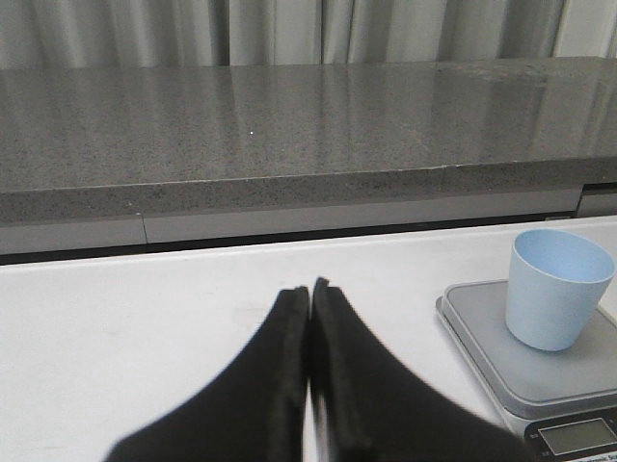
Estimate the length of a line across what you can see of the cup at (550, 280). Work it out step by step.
True size ≈ 9.9 cm
Endpoints: (518, 338), (576, 235)
Apparent size = √((576 - 518)² + (338 - 235)²) = 118 px
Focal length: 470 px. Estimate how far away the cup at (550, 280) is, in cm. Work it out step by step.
Distance = focal length × true size / apparent size = 470 × 9.9 / 118 = 39.4 cm
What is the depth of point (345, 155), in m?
0.620
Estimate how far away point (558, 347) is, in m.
0.393
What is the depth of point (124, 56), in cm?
106.5
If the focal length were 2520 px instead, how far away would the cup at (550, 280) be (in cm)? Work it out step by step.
Distance = focal length × true size / apparent size = 2520 × 9.9 / 118 = 211.4 cm
